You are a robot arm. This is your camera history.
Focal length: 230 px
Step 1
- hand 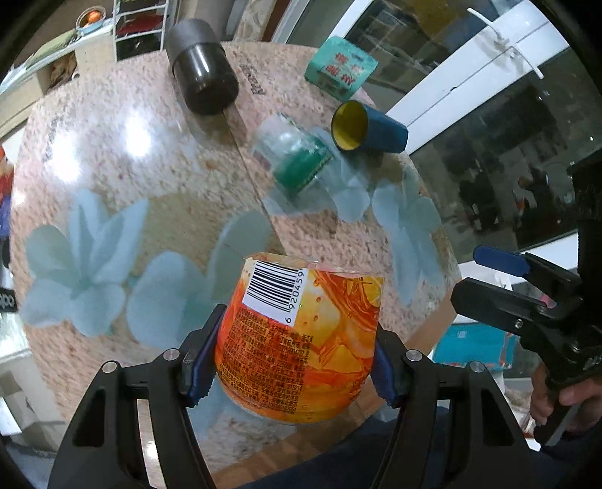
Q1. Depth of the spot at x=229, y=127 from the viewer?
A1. 248 millimetres

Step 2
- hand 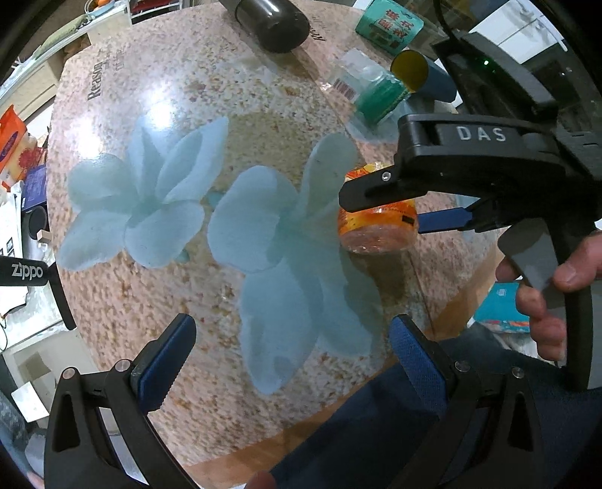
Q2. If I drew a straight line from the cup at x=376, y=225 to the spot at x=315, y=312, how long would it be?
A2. 90 millimetres

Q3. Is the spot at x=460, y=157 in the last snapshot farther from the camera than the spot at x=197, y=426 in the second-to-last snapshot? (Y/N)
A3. N

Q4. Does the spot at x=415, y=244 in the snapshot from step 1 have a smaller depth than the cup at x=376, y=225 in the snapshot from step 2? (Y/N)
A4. N

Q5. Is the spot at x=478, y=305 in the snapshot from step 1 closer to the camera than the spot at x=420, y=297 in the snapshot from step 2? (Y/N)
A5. Y

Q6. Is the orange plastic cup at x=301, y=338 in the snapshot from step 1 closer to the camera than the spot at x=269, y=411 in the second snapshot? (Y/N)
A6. Y

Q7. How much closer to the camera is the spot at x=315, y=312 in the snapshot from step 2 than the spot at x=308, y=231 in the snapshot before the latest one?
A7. 66 millimetres

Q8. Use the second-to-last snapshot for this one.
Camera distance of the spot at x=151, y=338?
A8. 168 millimetres

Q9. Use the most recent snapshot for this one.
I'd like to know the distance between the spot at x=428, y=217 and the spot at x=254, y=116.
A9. 190 millimetres

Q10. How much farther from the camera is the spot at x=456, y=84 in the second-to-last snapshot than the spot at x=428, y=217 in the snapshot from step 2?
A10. 232 millimetres

